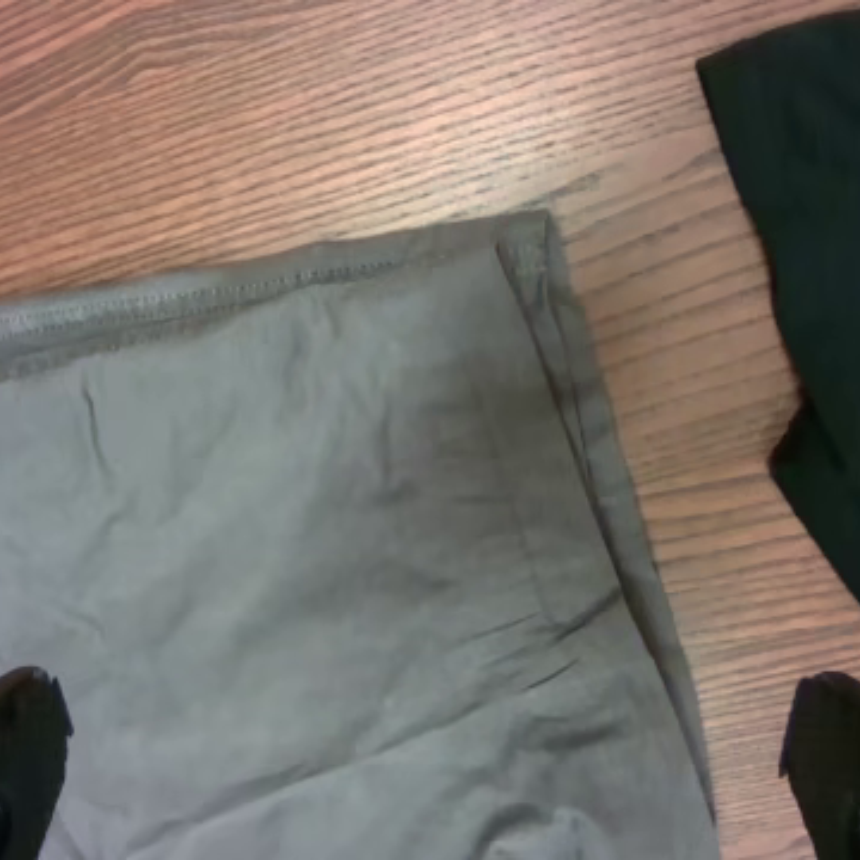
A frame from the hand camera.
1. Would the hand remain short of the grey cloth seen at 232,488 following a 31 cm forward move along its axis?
No
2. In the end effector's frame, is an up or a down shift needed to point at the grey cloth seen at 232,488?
Down
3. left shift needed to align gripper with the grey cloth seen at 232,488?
Yes
